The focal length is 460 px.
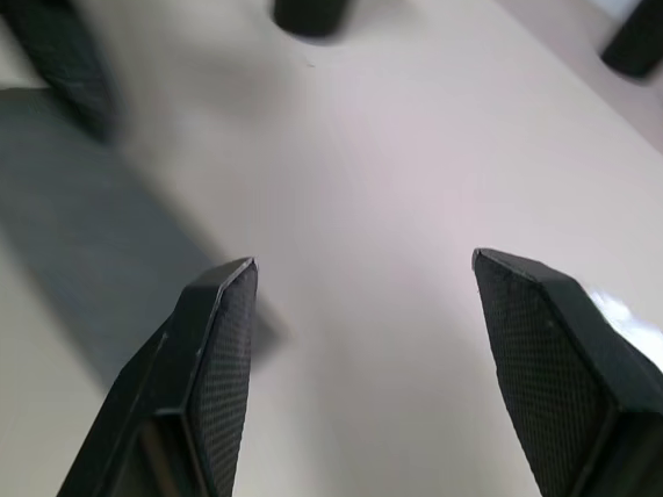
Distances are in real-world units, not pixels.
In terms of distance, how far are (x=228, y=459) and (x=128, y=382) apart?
22 millimetres

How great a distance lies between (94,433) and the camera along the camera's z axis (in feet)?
0.190

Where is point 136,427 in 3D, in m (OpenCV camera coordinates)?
(-0.024, 0.022, 0.056)

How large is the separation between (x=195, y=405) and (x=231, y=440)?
0.020m

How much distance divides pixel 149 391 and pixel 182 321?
0.48 inches

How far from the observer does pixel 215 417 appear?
6.8 cm

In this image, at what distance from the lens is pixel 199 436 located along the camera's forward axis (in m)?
0.062

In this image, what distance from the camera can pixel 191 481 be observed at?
64 mm

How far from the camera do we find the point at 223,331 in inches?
2.85

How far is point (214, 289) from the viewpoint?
0.075 m

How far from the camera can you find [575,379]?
0.064m

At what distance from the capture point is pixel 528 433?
0.077 m

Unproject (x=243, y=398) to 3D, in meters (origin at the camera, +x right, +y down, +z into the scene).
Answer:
(-0.016, 0.027, 0.083)

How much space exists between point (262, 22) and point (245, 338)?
0.314m

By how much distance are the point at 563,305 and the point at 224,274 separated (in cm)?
5.6

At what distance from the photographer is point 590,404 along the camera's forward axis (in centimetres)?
6.1

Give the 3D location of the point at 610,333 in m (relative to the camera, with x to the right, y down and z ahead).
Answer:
(0.040, 0.012, 0.066)
